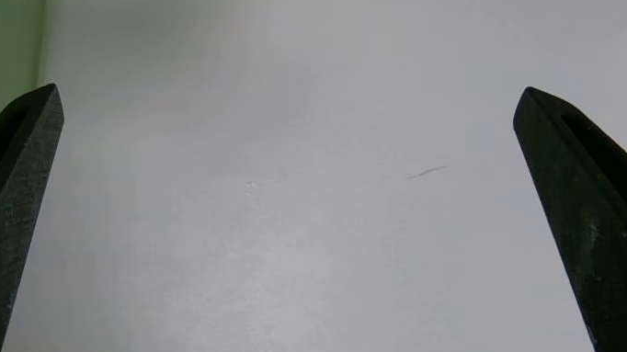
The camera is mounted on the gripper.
From where the picture was taken, point [518, 69] is about 33.2 centimeters away.
Looking at point [85, 130] and point [429, 186], what sits nearer the lens is point [85, 130].
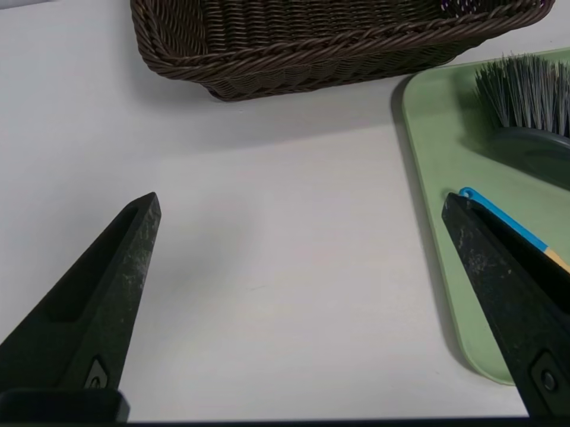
From where the picture was taken, point [466, 62] is about 36.6 centimeters away.
Looking at point [5, 123] and point [519, 400], what sits nearer the lens is point [519, 400].
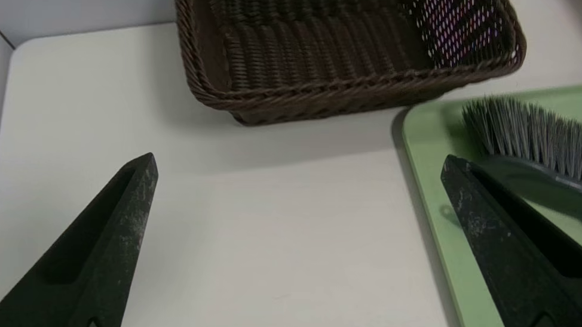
From where the picture was taken, point [554, 206] is about 38.0 centimeters away.
